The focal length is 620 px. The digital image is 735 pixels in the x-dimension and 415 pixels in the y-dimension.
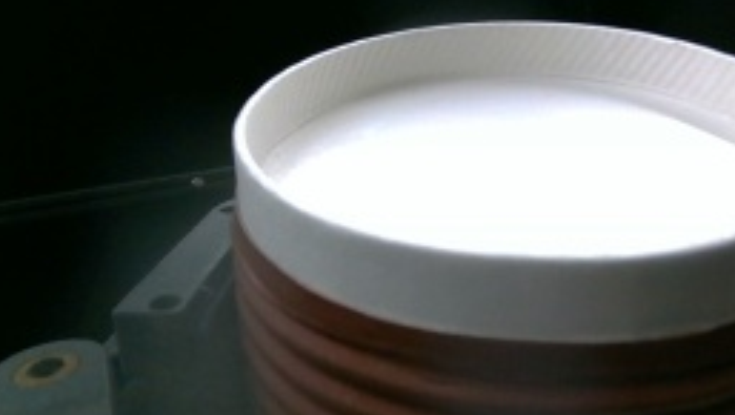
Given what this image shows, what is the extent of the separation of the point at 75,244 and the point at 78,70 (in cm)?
33.0

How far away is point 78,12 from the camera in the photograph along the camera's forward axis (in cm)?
121.7

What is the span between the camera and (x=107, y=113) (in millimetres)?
1260

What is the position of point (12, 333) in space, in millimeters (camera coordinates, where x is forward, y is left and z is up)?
(1241, 646, -231)

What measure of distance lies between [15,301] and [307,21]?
79.3 centimetres

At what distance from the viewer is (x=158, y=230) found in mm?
1310

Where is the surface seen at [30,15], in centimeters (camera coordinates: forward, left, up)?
(118.7, 60.0, 34.5)

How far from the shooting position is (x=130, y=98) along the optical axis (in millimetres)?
1273

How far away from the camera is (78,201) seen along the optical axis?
49.36 inches

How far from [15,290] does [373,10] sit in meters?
0.926

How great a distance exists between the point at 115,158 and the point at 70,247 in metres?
0.186

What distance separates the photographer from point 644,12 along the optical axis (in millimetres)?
1428

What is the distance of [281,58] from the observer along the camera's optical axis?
4.540ft

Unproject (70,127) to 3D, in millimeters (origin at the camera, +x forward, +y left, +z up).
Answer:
(1239, 551, 152)

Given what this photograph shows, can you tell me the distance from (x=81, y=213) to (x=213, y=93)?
1.119 feet

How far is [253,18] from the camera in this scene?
1348 millimetres

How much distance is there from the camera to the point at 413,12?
4.929 ft
